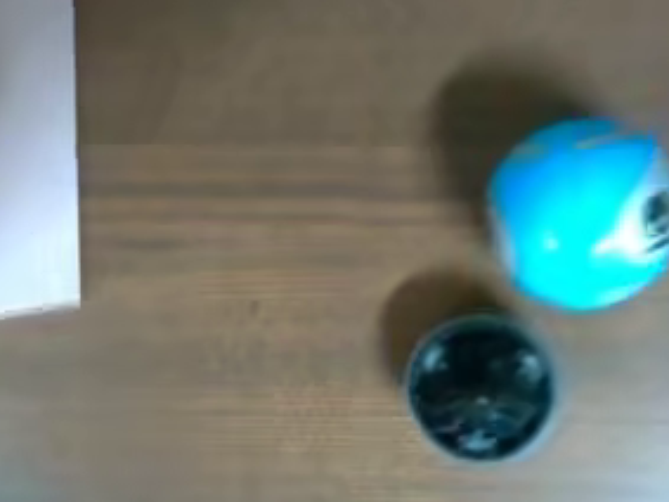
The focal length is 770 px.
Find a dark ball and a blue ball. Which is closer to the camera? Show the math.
Dark ball: at (481, 387), depth ≈ 25.9 cm
Blue ball: at (587, 211), depth ≈ 22.3 cm
Depths: 22.3 < 25.9
Closer to the camera: blue ball
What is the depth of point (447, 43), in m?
0.282
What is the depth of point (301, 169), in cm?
29.2
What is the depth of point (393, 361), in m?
0.291
